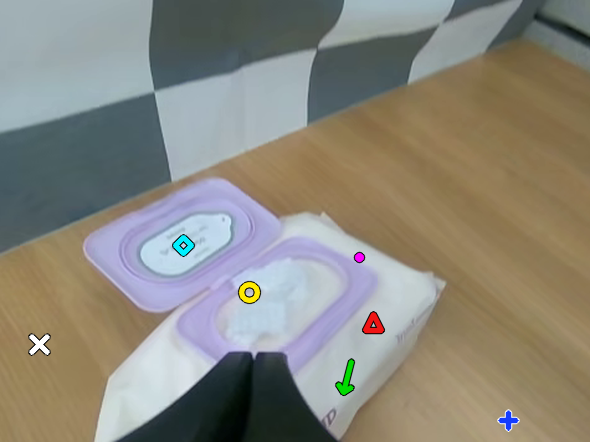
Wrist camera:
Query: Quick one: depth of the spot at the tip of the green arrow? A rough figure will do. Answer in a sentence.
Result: Seen from the camera, the spot at the tip of the green arrow lies at a depth of 26 centimeters.
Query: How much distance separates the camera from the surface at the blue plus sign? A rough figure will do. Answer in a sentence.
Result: The surface at the blue plus sign appears at a camera distance of 32 centimeters.
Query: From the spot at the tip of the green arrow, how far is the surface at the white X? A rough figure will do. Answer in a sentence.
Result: Going straight from the spot at the tip of the green arrow to the surface at the white X covers 22 centimeters.
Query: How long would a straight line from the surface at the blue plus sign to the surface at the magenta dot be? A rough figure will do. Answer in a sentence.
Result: The straight-line distance between the surface at the blue plus sign and the surface at the magenta dot is 15 centimeters.
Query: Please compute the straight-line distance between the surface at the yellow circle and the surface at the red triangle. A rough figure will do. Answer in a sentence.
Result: The vector from the surface at the yellow circle to the surface at the red triangle has a length of 7 centimeters.
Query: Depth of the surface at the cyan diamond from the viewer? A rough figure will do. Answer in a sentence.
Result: By my estimate, the surface at the cyan diamond is 30 centimeters from the camera.
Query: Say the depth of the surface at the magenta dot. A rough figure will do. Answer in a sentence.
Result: The surface at the magenta dot appears at a camera distance of 31 centimeters.
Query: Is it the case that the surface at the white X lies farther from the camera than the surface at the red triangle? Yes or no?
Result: Yes.
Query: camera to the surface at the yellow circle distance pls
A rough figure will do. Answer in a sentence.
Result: Measured from the camera, the surface at the yellow circle is 28 centimeters away.
